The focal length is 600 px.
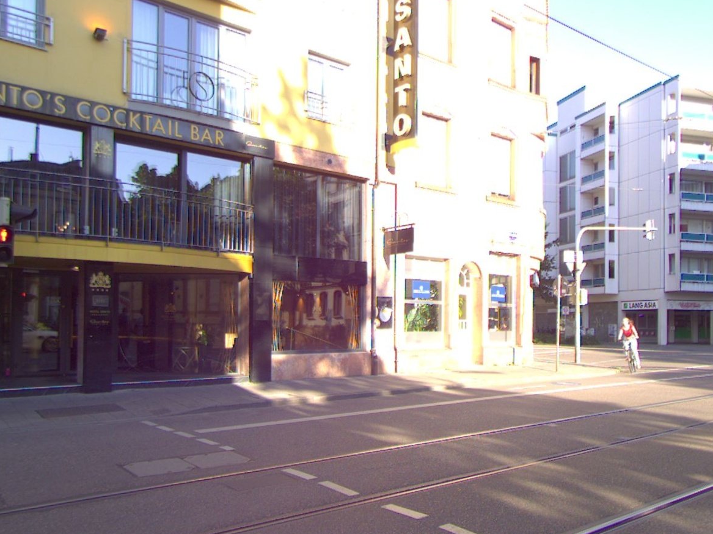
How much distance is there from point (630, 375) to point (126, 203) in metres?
13.0

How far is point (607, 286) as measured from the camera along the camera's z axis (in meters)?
47.5

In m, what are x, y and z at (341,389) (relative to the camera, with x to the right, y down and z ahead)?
(-0.29, 2.35, 11.92)

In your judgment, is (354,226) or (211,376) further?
(354,226)

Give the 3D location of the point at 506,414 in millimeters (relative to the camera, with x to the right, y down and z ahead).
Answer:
(2339, 2208, 9240)

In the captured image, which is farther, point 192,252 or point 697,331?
point 697,331

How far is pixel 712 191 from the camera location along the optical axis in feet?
143

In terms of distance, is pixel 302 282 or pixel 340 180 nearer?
pixel 340 180

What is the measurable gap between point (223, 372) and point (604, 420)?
788 centimetres

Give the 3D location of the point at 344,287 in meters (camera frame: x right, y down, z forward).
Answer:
(-0.29, 0.51, 15.51)

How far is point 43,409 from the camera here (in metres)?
9.31

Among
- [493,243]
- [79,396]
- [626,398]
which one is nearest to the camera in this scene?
[79,396]

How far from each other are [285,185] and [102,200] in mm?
4672

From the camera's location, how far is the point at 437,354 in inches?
681

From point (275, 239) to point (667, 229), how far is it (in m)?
37.3

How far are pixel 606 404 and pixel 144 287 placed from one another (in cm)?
1447

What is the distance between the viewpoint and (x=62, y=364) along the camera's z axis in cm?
1305

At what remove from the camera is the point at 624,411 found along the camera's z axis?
9487 millimetres

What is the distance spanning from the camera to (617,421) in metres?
8.73

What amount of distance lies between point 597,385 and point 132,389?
9.83 meters

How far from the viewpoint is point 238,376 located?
13.2 m

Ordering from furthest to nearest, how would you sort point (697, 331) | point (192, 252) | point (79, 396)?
point (697, 331) → point (192, 252) → point (79, 396)

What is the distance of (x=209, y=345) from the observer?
16891 mm
